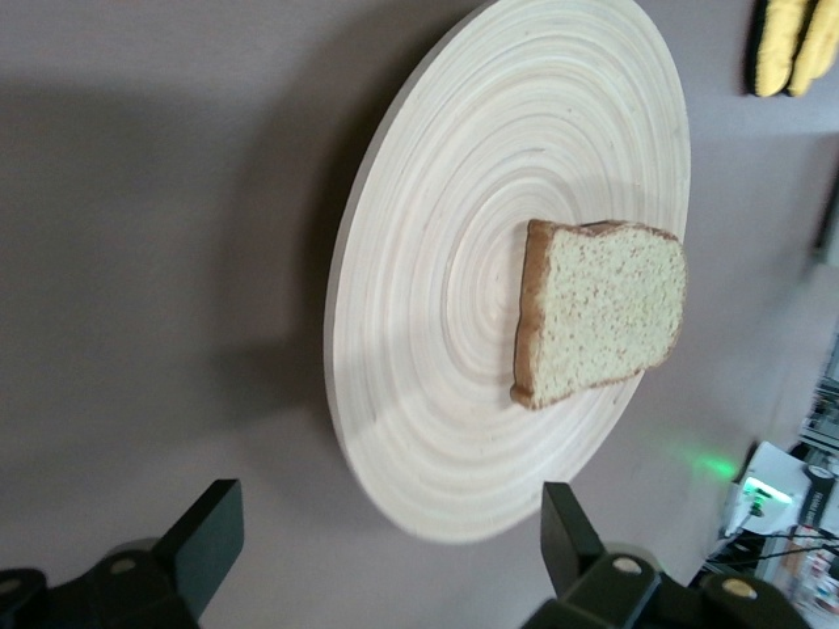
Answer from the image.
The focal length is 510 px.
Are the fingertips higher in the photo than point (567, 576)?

yes

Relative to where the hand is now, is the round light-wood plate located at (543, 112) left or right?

right

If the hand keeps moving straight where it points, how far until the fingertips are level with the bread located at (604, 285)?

17.1 cm

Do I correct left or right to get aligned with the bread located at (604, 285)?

right

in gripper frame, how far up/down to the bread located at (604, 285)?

up by 7.0 cm

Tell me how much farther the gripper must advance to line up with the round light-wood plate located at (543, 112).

11.6 cm

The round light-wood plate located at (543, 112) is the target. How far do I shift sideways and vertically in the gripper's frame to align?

right by 7.3 cm; up by 16.2 cm

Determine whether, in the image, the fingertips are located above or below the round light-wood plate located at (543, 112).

below

